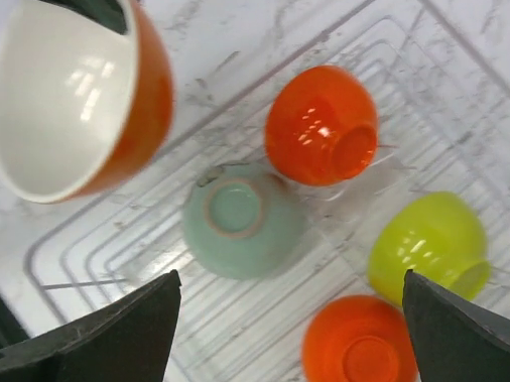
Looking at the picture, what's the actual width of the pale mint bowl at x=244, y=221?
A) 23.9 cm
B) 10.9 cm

B)

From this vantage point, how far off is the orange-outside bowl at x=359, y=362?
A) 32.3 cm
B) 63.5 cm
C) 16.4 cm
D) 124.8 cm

A)

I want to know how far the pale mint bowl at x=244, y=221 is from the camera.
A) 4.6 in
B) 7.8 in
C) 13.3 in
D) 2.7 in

C)

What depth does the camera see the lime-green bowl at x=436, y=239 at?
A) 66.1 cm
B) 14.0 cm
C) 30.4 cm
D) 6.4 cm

C)

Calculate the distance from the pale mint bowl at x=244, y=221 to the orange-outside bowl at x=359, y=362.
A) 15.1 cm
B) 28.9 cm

A)

